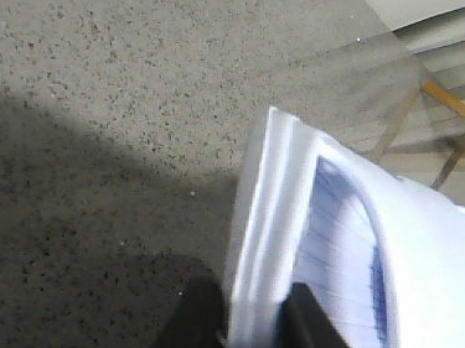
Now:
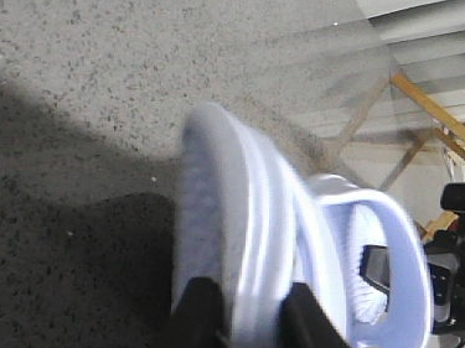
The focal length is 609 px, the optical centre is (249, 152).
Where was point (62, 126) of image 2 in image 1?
[108, 151]
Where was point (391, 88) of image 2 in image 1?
[423, 97]
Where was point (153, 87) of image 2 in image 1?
[185, 112]
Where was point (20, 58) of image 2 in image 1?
[69, 95]
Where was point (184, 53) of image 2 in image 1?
[211, 80]
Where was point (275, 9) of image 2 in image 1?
[296, 31]
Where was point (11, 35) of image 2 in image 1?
[60, 76]
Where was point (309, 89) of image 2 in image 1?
[336, 104]
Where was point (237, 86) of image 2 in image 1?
[264, 105]
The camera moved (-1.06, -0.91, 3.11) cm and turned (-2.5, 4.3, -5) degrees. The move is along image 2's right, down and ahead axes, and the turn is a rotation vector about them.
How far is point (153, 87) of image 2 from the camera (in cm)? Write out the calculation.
Match in image 1: (185, 112)
Lens distortion: small
Corrected for the turn = (185, 112) rotated by (2.5, -4.3, 5) degrees = (143, 77)
Disparity in x = 143 - 153 = -10 px
Pixels from centre = 143 - 249 = -106 px
Depth = (focal length × move right - pixels from centre × move ahead) / disparity = (609 × (-1.06) - (-106) × 3.11) / (-10) = (-645.54 - (-329.66)) / (-10) = -315.88 / (-10) = 31.6 cm
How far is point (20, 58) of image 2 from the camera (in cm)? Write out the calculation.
Match in image 1: (69, 95)
Lens distortion: small
Corrected for the turn = (69, 95) rotated by (2.5, -4.3, 5) degrees = (24, 48)
Disparity in y = 48 - 58 = -10 px
Pixels from centre = 48 - 152 = -104 px
Depth = (focal length × move down - pixels from centre × move ahead) / disparity = (609 × (-0.91) - (-104) × 3.11) / (-10) = (-554.19 - (-323.44)) / (-10) = -230.75 / (-10) = 23.1 cm
